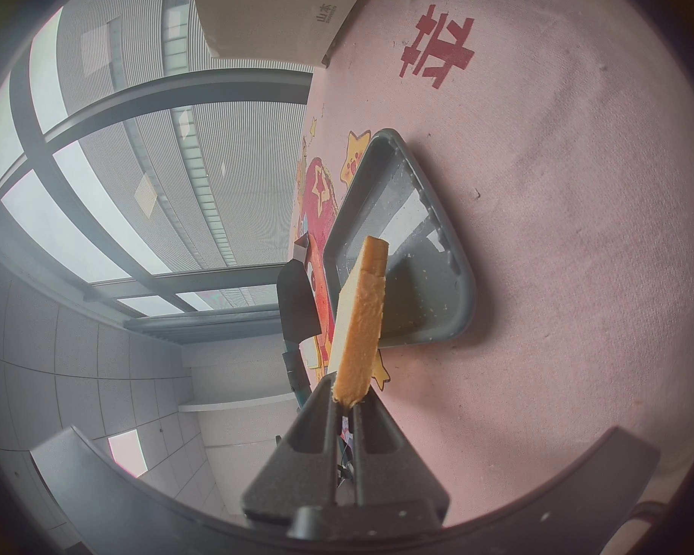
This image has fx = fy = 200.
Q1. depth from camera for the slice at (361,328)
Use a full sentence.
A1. The z-distance from the camera to the slice at (361,328) is 0.07 m.

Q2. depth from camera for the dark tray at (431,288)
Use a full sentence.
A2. The z-distance from the camera to the dark tray at (431,288) is 0.08 m.

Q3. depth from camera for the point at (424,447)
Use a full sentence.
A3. The z-distance from the camera to the point at (424,447) is 0.09 m.

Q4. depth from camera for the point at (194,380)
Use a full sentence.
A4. The z-distance from the camera to the point at (194,380) is 2.86 m.

